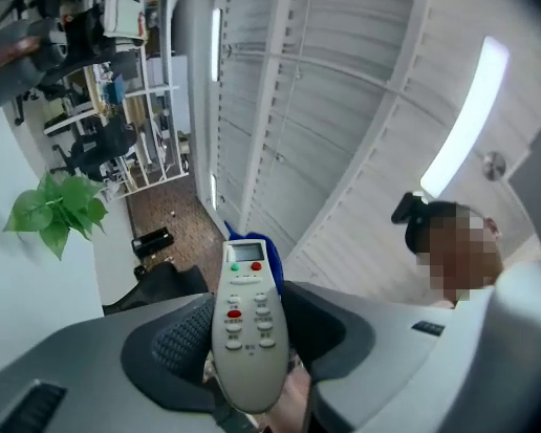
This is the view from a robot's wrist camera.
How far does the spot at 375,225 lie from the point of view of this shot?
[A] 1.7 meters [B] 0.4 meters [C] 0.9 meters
A
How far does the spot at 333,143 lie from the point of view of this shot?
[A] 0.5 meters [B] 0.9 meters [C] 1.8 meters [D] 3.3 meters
C
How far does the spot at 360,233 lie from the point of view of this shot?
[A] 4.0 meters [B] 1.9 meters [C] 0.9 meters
B
